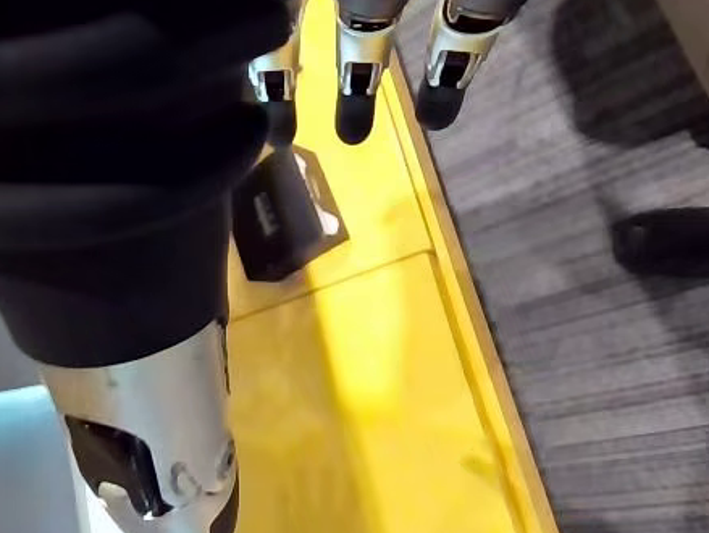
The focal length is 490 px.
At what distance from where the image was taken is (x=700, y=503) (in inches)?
21.33

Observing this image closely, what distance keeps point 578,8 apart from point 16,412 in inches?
40.35

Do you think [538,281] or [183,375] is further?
[538,281]

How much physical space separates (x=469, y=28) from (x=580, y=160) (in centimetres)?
52.0

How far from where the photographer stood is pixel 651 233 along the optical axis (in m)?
0.567

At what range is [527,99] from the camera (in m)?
0.629

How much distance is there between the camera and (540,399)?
60.9 centimetres

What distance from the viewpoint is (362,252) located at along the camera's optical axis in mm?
448

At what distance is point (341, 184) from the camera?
18.24 inches

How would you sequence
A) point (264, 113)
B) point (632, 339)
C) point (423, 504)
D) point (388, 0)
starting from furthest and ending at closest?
point (632, 339) → point (423, 504) → point (388, 0) → point (264, 113)

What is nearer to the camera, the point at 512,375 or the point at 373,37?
the point at 373,37

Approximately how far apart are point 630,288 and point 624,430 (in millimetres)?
150

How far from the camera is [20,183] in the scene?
0.051 metres

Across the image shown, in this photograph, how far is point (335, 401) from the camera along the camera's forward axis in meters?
0.449

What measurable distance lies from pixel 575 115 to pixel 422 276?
0.323 m

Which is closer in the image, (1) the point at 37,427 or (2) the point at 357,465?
(2) the point at 357,465

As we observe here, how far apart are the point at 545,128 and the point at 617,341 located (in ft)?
0.834

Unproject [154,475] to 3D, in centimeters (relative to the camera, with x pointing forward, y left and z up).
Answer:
(7.3, 3.1, -3.2)

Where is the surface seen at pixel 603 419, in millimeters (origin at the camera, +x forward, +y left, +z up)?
(580, -264, -163)

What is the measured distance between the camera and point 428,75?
163mm

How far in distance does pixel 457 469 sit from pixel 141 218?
1.299 ft

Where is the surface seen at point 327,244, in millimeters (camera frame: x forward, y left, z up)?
(459, 26, 21)

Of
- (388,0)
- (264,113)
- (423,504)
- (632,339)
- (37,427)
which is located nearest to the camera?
(264,113)
